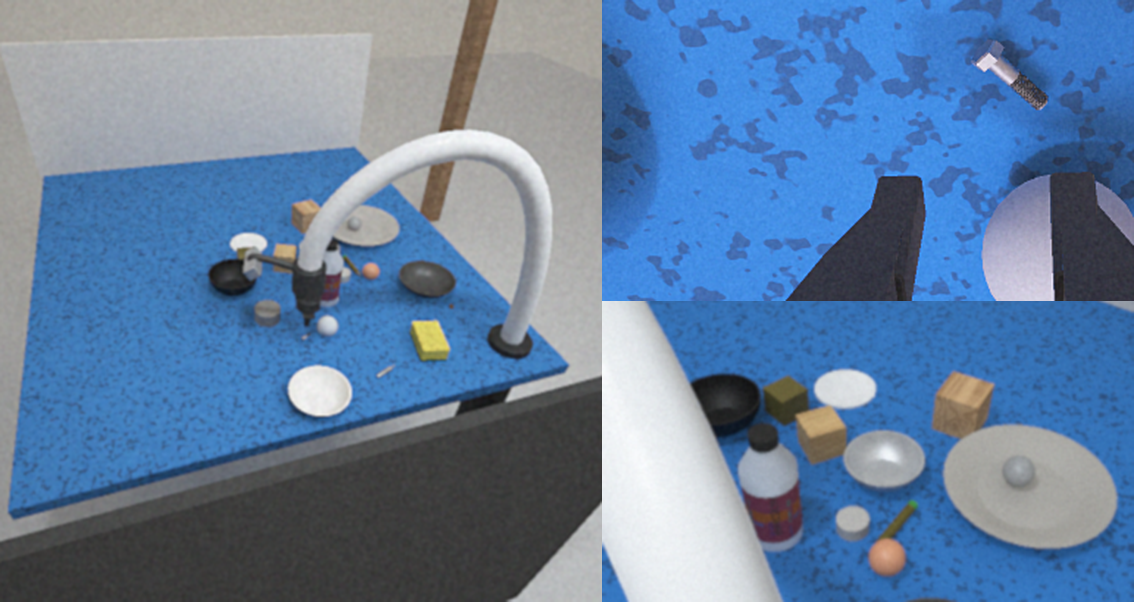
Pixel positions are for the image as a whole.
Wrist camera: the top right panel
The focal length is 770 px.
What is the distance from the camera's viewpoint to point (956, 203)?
0.225m

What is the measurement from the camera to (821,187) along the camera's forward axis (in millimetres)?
230

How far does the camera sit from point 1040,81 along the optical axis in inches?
7.75

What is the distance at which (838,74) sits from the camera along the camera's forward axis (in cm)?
20.6

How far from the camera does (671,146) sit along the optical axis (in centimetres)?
23.0

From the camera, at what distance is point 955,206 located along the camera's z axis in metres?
0.226

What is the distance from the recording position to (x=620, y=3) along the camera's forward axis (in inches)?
8.08

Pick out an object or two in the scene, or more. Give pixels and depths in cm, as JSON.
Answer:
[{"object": "bolt", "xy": [1008, 74], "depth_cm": 19.0}]
